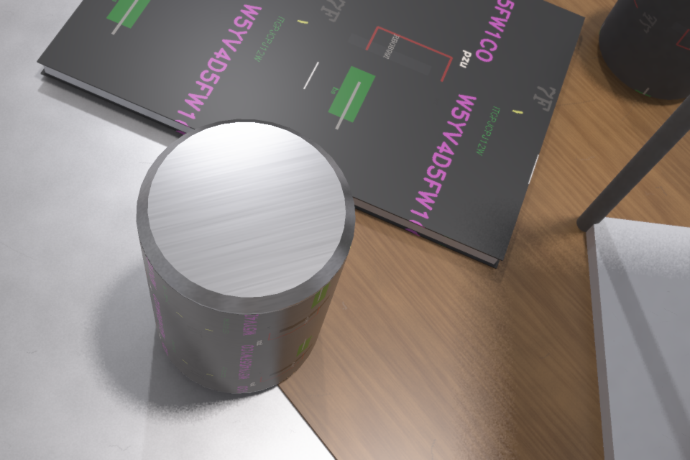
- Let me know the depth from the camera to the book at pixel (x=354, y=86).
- 42.0 centimeters
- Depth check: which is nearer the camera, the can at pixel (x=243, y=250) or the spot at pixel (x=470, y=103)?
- the can at pixel (x=243, y=250)
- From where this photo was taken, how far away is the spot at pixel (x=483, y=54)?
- 44.2 centimeters
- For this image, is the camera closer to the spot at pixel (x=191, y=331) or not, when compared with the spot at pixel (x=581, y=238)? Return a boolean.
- true
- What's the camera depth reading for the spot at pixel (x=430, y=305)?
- 38.4 centimeters
